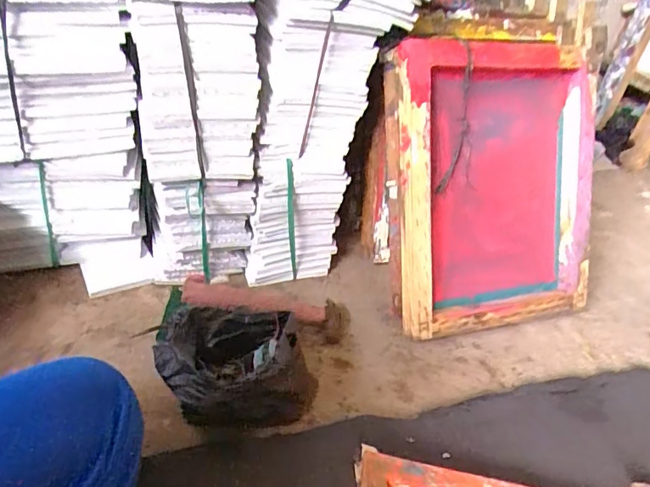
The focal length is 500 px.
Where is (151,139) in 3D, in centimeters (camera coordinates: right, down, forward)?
(-24.6, -14.7, 70.2)

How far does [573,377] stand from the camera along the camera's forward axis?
0.77 metres

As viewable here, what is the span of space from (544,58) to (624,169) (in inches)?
28.38

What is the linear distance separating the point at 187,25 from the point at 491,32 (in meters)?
0.47

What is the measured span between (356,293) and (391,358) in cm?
14.4

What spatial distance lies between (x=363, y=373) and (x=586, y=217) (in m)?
0.49

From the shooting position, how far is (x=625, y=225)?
1168 mm

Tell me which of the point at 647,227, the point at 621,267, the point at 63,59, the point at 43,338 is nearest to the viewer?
the point at 63,59

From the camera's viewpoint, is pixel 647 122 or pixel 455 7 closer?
pixel 455 7

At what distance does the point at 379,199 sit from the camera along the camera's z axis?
0.94 m

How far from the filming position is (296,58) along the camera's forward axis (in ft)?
2.32

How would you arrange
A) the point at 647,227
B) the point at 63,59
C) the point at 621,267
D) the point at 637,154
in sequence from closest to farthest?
the point at 63,59
the point at 621,267
the point at 647,227
the point at 637,154

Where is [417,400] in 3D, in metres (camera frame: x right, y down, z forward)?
(0.137, 0.235, 0.740)

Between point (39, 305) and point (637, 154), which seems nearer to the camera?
point (39, 305)

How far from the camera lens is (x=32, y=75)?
2.134 feet

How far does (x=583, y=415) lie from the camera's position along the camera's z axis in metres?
0.73

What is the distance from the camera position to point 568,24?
2.686ft

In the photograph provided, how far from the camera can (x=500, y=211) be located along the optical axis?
865 mm

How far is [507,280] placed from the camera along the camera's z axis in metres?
0.89

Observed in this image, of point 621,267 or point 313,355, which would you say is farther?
point 621,267

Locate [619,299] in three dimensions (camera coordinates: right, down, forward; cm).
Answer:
(56.5, 10.7, 95.2)

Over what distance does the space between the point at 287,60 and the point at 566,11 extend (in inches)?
19.49

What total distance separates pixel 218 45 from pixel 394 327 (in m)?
0.52
